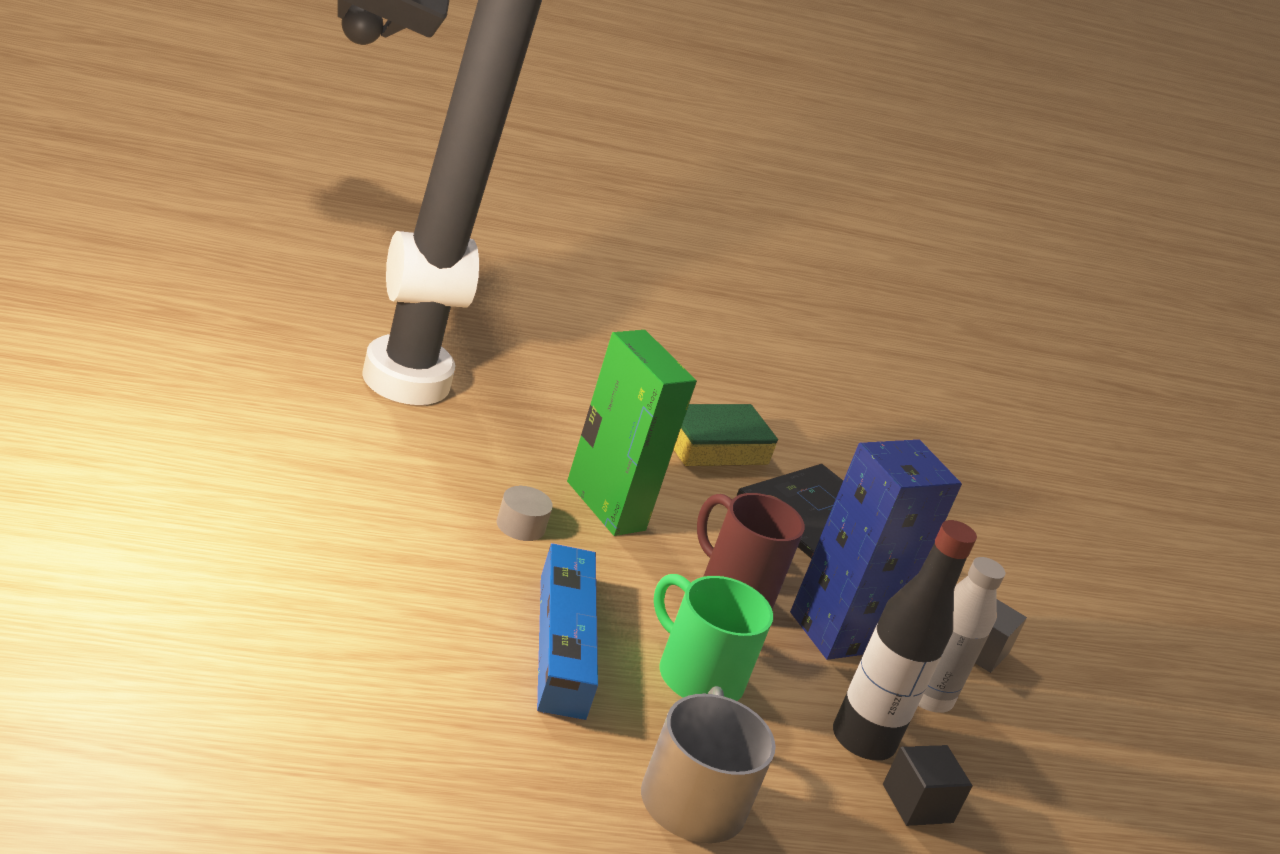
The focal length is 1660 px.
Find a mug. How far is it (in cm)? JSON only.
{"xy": [748, 547], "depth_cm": 152.1}
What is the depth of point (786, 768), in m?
1.411
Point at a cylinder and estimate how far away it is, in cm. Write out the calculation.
Position in the image: (524, 513)
Edges: (517, 539), (531, 487)
Apparent span = √((531 - 517)² + (539 - 487)²) = 54 px
Actual span ≈ 5.3 cm
Depth = focal length × actual span / apparent span = 1660 × 5.3 / 54 = 162.9 cm
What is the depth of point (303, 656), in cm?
136.5
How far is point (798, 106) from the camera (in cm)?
282.4
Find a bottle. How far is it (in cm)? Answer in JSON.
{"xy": [966, 633], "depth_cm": 148.2}
